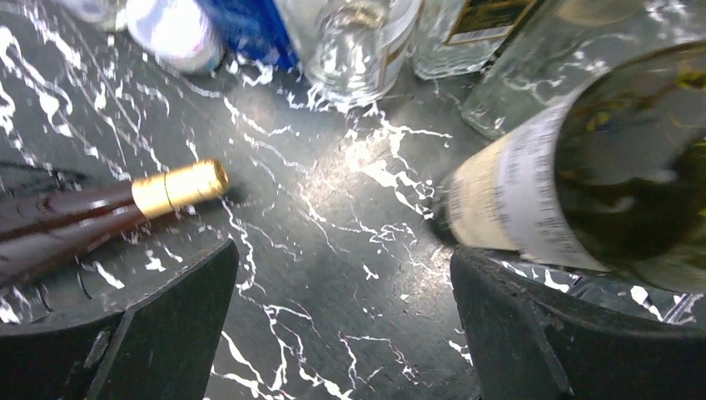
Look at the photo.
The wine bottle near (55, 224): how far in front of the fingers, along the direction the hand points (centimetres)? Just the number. 6.7
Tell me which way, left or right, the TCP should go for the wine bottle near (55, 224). left
